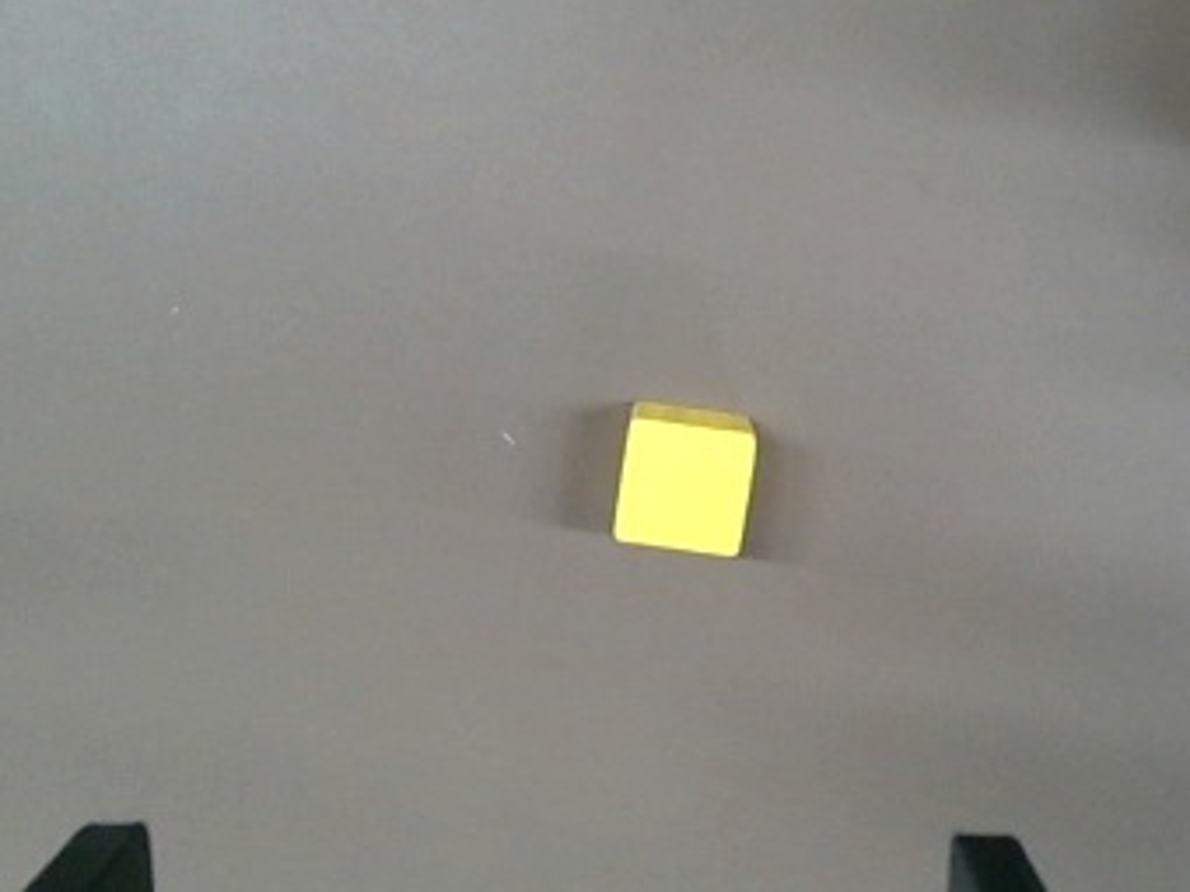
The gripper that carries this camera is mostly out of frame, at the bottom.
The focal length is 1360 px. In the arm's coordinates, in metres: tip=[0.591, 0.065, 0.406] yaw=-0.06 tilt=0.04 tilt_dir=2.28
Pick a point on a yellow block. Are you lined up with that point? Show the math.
Yellow block: pixel (687, 466)
Going straight down, the gripper lands at: (641, 448)
Error right in the picture: about 0.019 m
Error up in the picture: about -0.008 m
Picture right, in the arm's axes = (cos(yaw), sin(yaw)) = (cos(-0.06), sin(-0.06)) = (0.998, -0.060)
Picture up, in the arm's axes = (-sin(yaw), cos(yaw)) = (0.060, 0.998)
Move = error right * picture right + error up * picture up = 0.019 * (0.998, -0.060) + (-0.008) * (0.060, 0.998) = (0.018, -0.009) m
Target = tip + move = (0.591, 0.065) + (0.018, -0.009) = (0.609, 0.056) m
Length of the move = sqrt(0.018^2 + (-0.009)^2) = 0.02012 m
Lined up (within 0.02 m)? 0.02012 >= 0.02, so no
